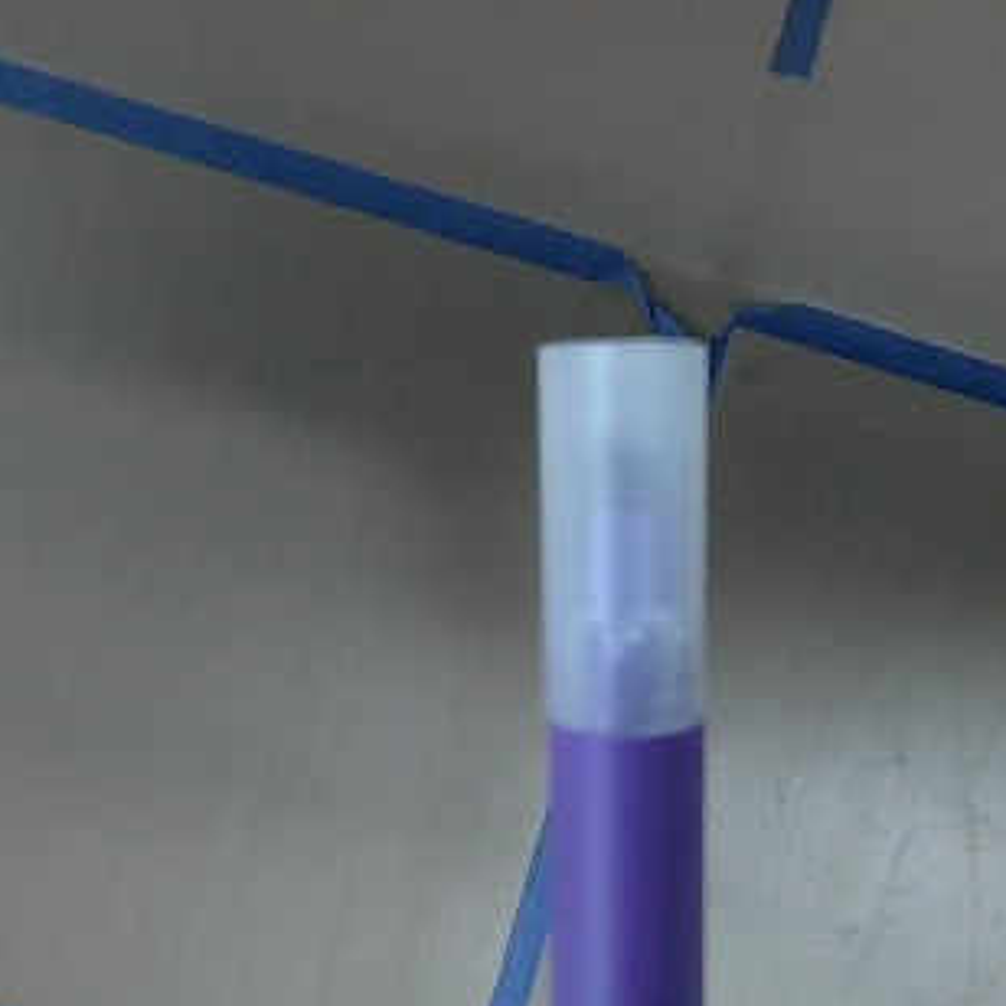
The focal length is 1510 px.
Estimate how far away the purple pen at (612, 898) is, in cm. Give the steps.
Physical size ≈ 1.5 cm
Endpoints: (553, 898), (700, 898)
Size in pixels = 700 - 553 = 147 px
Distance from the camera = focal length · physical size / size in pixels = 1510 · 1.5 / 147 = 15.4 cm
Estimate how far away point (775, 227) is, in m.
0.381
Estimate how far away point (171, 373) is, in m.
0.382
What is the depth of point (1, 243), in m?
0.375
